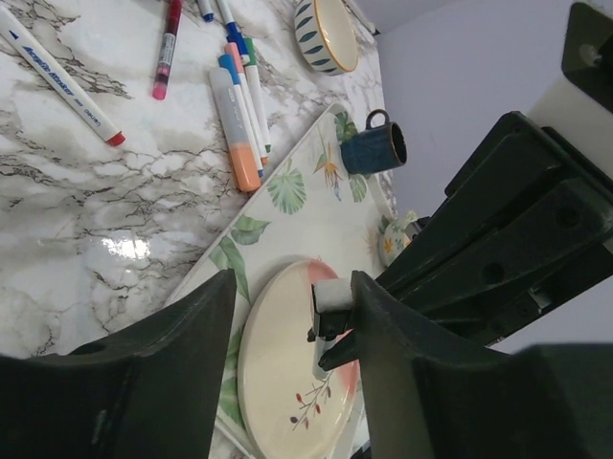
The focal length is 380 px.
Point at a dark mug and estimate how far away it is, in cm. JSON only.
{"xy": [375, 150], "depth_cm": 52.0}
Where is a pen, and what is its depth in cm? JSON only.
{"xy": [165, 62], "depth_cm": 30.0}
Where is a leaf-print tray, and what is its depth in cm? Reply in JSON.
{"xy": [313, 210], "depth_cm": 46.3}
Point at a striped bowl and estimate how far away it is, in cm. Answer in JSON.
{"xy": [324, 29], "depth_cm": 45.7}
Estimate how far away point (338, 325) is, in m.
0.138
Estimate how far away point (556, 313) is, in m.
0.618
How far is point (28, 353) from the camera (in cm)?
20.6
